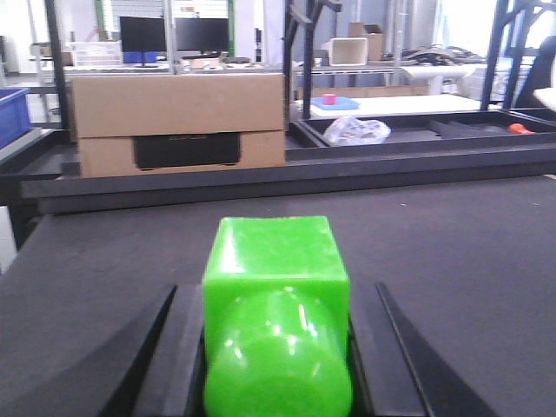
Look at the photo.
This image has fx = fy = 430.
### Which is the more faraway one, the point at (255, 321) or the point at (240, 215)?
The point at (240, 215).

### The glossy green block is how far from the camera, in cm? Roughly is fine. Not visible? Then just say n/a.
10 centimeters.

